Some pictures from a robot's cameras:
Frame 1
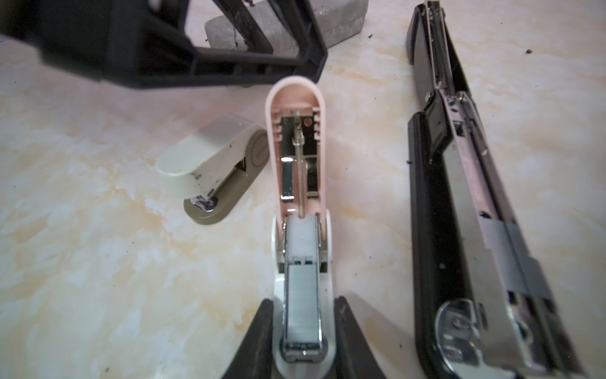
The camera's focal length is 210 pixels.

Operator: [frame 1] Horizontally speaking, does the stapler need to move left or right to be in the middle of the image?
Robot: Right
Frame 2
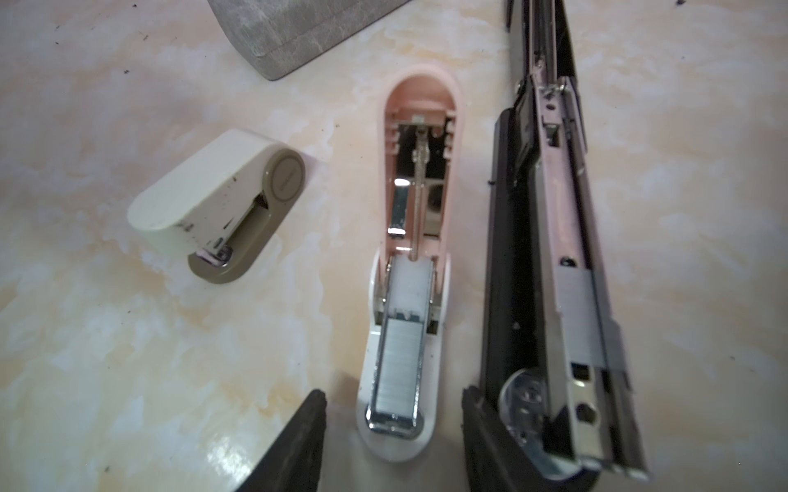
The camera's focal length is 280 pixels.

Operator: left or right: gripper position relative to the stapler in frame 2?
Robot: Right
